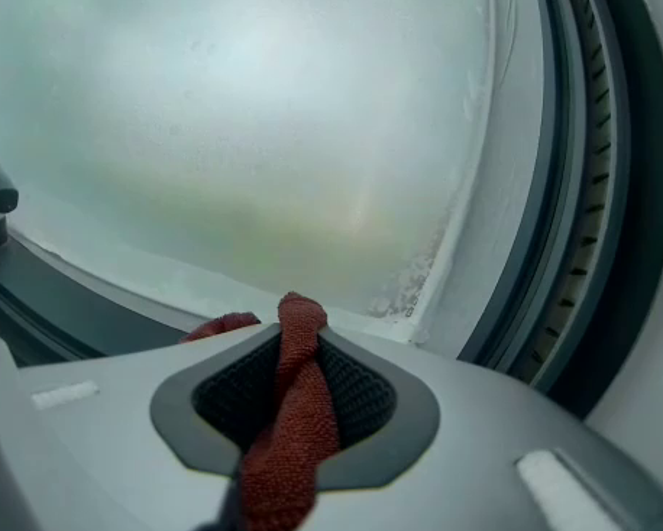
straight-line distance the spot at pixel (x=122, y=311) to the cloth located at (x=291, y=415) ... 11.3 cm
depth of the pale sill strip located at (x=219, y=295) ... 12.5 cm
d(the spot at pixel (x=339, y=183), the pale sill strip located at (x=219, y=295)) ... 9.9 cm
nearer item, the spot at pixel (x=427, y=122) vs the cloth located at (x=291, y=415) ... the cloth located at (x=291, y=415)
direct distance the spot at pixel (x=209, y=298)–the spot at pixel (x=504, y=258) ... 17.2 cm
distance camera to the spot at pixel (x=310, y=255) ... 12.8 cm
